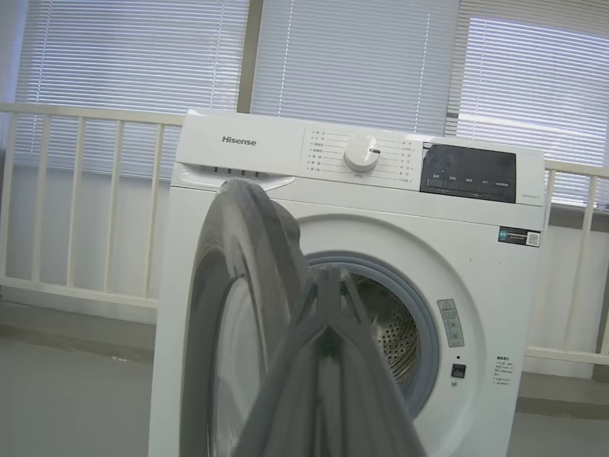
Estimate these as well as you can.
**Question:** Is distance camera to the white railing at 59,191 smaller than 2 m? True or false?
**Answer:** true

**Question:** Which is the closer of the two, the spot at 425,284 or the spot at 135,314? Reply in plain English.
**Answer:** Pretty sure it's the spot at 425,284.

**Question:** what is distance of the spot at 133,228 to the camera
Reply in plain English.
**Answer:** I'd say 1.38 m.

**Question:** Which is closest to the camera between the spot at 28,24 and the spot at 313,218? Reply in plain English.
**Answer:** The spot at 313,218, by the look of it.

